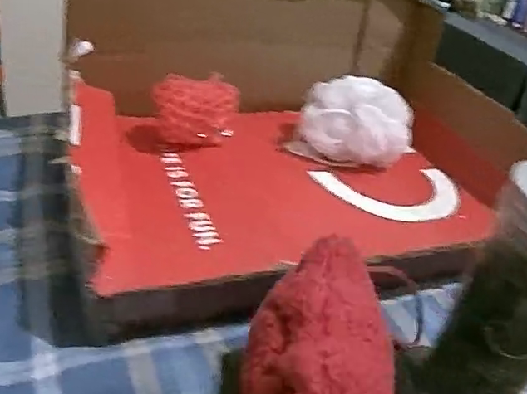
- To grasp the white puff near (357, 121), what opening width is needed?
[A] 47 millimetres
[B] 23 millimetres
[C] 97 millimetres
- C
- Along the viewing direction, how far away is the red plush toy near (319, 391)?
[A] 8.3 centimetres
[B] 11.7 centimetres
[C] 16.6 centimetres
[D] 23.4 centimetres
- A
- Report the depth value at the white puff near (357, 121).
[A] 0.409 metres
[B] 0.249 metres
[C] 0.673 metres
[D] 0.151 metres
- A
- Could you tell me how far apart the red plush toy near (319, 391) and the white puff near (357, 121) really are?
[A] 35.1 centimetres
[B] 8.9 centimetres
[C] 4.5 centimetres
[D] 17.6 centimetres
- A
